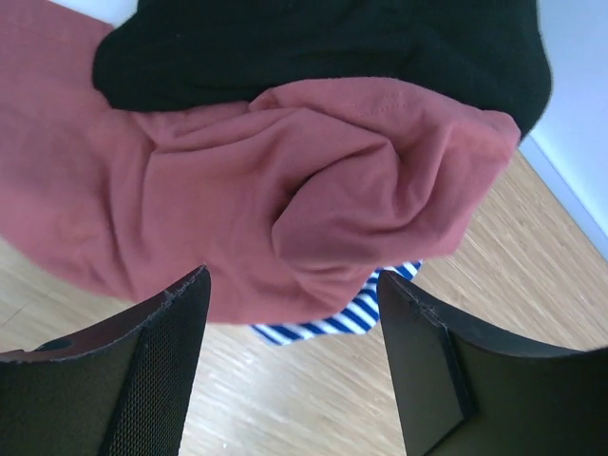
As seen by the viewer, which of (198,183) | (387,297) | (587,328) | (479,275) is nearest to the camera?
(387,297)

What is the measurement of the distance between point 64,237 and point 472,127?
0.700 feet

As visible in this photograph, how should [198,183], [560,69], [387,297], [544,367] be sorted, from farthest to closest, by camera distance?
[560,69]
[198,183]
[387,297]
[544,367]

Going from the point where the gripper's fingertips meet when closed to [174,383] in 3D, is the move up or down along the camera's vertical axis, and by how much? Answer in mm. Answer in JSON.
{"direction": "down", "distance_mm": 25}

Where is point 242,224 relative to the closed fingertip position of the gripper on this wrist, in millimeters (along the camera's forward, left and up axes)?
(46, 29, 21)

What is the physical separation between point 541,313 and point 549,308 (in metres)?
0.015

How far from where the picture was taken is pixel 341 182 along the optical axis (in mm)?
171

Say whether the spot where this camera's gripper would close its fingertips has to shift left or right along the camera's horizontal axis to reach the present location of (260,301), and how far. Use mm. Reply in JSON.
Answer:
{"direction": "left", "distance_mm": 21}

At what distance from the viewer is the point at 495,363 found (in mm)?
61

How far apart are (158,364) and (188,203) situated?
120 millimetres

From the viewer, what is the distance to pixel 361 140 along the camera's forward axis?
0.561 feet

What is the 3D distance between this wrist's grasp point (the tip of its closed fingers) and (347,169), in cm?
5.6

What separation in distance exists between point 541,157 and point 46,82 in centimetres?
44.7

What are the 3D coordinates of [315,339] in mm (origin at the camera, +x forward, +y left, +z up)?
(322, -9, -95)

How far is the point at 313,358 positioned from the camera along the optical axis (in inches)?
12.71

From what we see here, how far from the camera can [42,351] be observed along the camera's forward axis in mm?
69

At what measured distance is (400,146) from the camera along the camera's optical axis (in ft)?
0.555

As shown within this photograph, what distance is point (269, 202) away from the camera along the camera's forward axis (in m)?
0.189

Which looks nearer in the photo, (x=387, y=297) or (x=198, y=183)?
(x=387, y=297)

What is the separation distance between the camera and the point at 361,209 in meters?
0.165

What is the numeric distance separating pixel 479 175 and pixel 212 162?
0.418 ft

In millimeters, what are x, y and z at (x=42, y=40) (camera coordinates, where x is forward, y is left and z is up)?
(211, 150, 108)

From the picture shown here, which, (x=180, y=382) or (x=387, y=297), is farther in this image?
(x=387, y=297)

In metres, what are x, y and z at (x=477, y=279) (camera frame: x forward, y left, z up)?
(0.383, -0.178, -0.051)

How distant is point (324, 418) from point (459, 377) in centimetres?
29.3

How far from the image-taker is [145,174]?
0.202m
